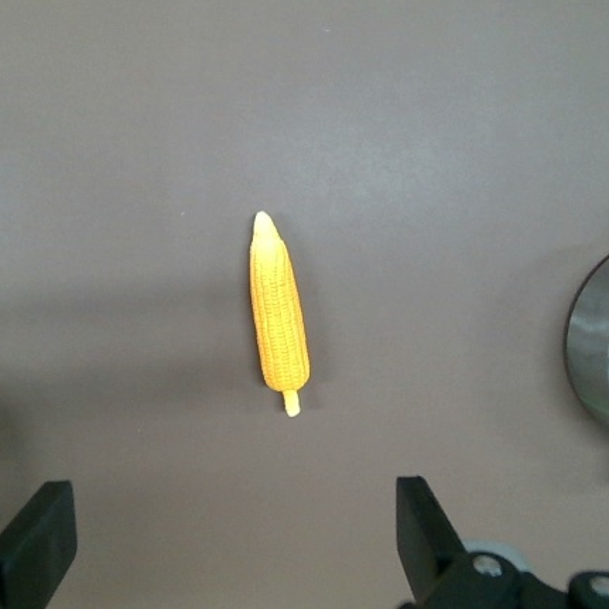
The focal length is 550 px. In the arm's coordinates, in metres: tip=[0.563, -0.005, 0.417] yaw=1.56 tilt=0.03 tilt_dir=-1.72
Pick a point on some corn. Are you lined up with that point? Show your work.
Corn: at (274, 301)
Spot straight below the gripper: (269, 303)
Offset right in the image ≈ 0.005 m
Offset up in the image ≈ 0.002 m
Image right, in the arm's axes = (cos(yaw), sin(yaw)) = (cos(1.56), sin(1.56)) = (0.011, 1.000)
Image up, in the arm's axes = (-sin(yaw), cos(yaw)) = (-1.000, 0.011)
Move = offset right * image right + offset up * image up = 0.005 * (0.011, 1.000) + 0.002 * (-1.000, 0.011) = (-0.002, 0.005) m
Goal = tip + move = (0.563, -0.005) + (-0.002, 0.005) = (0.561, 0.000) m
Length of the move = sqrt((-0.002)^2 + 0.005^2) = 0.005 m
Lined up (within 0.02 m)? 0.005 < 0.02, so yes
